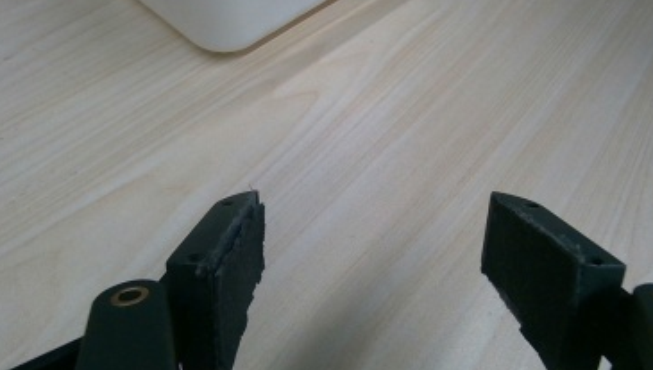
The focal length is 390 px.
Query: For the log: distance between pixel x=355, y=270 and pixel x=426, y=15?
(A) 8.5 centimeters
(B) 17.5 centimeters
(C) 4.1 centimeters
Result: B
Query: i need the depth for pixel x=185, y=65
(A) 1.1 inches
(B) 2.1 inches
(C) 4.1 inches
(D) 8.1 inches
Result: D
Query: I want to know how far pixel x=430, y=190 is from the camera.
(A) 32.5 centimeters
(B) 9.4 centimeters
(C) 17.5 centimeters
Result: C
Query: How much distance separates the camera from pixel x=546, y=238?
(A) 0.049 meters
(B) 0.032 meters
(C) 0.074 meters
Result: C
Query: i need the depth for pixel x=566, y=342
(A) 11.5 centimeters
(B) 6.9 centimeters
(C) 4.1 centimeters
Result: B
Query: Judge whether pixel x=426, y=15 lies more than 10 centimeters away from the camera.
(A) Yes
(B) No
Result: A
